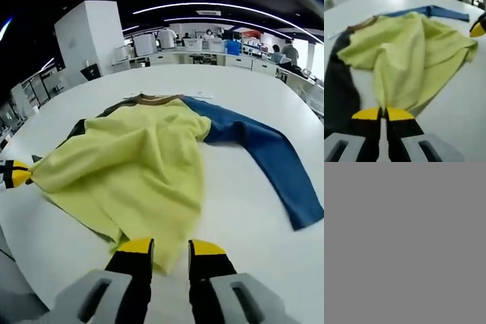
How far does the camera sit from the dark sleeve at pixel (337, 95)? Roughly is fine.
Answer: 18 centimetres.
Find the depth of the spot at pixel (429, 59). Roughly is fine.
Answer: 23 centimetres.
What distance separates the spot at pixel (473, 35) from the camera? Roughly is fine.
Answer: 24 centimetres.
